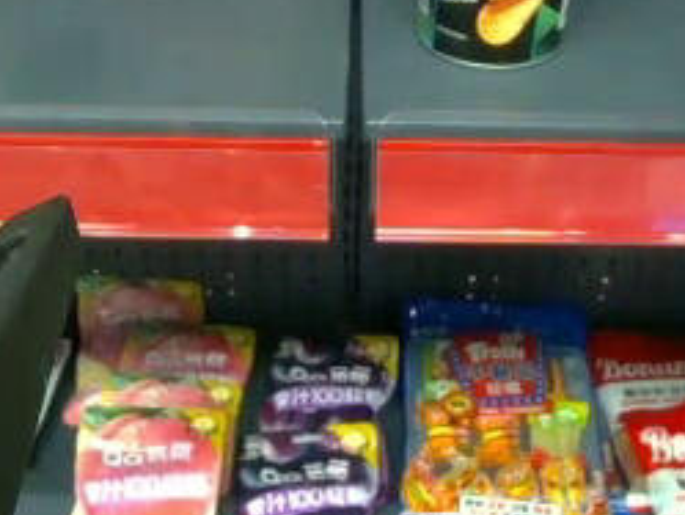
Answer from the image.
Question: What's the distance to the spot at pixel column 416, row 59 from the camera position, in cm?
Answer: Around 39.3cm.

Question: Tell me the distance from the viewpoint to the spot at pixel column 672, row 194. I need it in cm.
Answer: I'd say 34.7cm.

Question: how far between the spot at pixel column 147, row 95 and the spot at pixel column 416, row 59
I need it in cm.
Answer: 11.7cm or so.

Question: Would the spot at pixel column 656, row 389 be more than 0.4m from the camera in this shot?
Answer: Yep.

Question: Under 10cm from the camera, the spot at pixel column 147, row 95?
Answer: Nope.

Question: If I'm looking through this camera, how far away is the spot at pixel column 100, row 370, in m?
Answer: About 0.743m from the camera.

